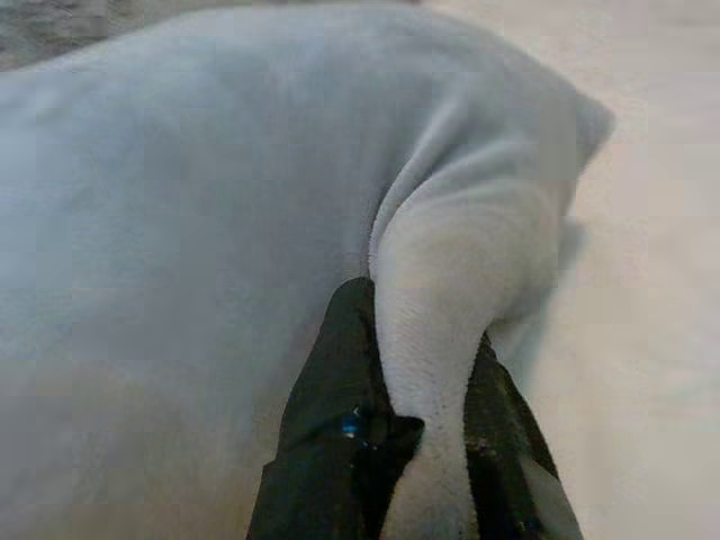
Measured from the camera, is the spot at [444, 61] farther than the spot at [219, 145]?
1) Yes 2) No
1

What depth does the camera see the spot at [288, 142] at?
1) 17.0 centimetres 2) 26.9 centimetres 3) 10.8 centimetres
3

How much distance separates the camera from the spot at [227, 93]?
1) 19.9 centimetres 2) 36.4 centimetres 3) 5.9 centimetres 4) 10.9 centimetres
4

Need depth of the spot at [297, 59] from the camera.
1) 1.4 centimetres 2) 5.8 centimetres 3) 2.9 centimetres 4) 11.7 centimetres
4

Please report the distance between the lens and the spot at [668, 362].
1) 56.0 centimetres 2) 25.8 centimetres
2

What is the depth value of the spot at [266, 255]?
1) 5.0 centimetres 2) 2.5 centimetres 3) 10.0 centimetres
3

